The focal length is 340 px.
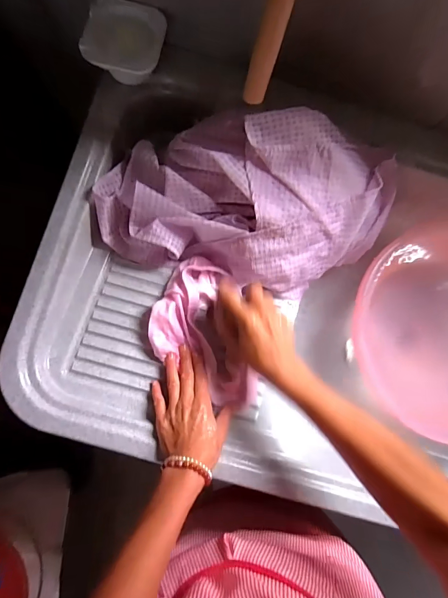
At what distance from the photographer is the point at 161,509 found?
1.127ft

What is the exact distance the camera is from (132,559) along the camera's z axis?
1.040 feet

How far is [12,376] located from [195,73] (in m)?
0.474

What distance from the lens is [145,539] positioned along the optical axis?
0.327 meters

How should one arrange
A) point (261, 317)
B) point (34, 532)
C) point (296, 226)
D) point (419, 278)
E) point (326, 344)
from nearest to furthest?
point (261, 317) < point (296, 226) < point (419, 278) < point (326, 344) < point (34, 532)

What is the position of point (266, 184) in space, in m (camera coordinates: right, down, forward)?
(0.055, -0.149, 0.443)

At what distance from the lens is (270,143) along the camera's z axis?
0.429 metres

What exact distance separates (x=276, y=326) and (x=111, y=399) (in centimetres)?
24.0

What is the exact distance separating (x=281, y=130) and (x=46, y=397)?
1.455 ft

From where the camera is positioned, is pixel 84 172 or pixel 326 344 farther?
pixel 326 344

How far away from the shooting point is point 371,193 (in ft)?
1.498

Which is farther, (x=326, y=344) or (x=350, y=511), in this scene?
(x=326, y=344)

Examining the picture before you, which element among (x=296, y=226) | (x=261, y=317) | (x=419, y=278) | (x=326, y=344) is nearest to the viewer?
(x=261, y=317)

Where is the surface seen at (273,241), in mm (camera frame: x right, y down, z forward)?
(68, -79, 461)

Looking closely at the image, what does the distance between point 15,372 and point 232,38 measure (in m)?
0.516

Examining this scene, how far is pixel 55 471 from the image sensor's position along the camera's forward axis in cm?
88.3

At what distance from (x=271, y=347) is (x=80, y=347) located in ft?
0.865

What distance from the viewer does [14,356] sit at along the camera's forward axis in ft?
1.379

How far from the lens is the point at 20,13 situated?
1.594ft

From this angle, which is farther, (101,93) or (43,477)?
(43,477)

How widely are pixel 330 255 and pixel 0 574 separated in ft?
3.130

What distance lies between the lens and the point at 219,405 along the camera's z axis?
18.34 inches

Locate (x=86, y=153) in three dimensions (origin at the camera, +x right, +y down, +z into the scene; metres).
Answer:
(-0.186, -0.196, 0.458)
